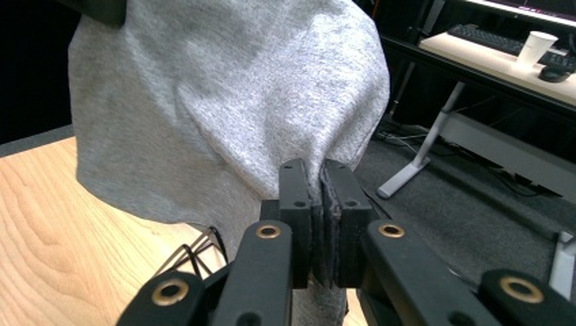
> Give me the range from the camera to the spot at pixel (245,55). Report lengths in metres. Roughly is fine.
0.16m
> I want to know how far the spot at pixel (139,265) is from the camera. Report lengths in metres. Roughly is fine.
0.37m
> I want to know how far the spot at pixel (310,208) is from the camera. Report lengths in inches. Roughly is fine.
3in
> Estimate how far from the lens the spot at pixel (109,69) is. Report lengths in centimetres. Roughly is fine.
18cm
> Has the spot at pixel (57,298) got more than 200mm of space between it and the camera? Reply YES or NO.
YES
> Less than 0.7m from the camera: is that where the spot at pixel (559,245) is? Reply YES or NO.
NO
